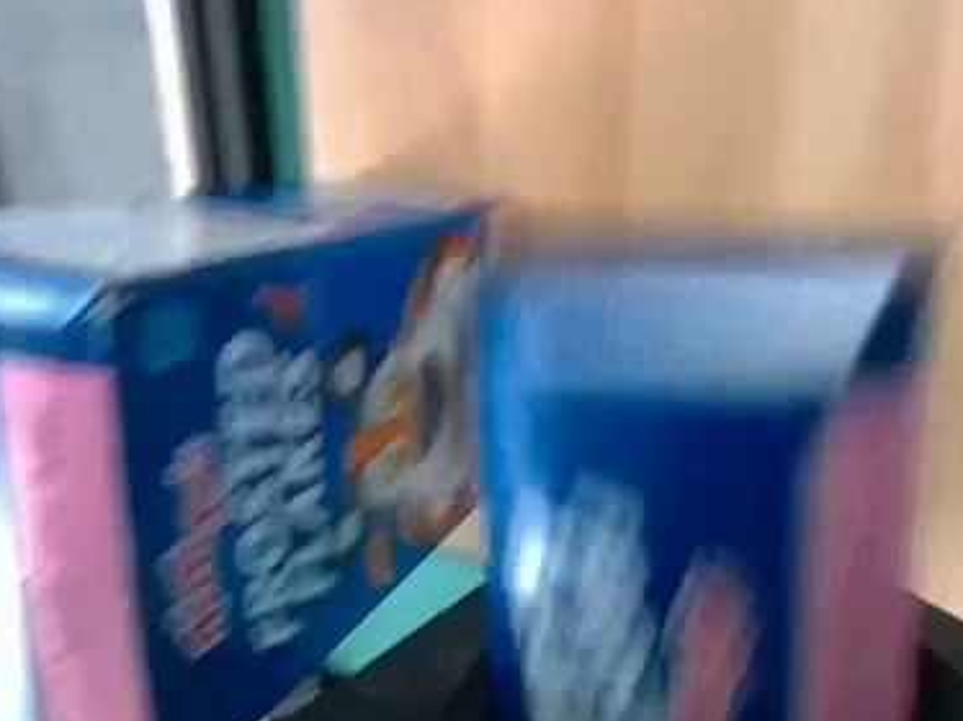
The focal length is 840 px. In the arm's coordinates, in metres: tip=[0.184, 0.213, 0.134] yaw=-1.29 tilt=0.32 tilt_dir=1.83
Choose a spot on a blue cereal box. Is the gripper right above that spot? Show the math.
Blue cereal box: at (696, 364)
Where the gripper would land: (687, 606)
Gap right in the picture: about 0.007 m
Gap up in the picture: about 0.040 m
Picture right, in the arm's axes = (cos(yaw), sin(yaw)) = (cos(-1.29), sin(-1.29)) = (0.277, -0.961)
Picture up, in the arm's axes = (-sin(yaw), cos(yaw)) = (0.961, 0.277)
Move = gap right * picture right + gap up * picture up = 0.007 * (0.277, -0.961) + 0.040 * (0.961, 0.277) = (0.040, 0.004) m
New position = tip + move = (0.184, 0.213) + (0.040, 0.004) = (0.224, 0.217) m
Length of the move = sqrt(0.040^2 + 0.004^2) = 0.040 m
Lined up (within 0.02 m)? 0.040 >= 0.02, so no
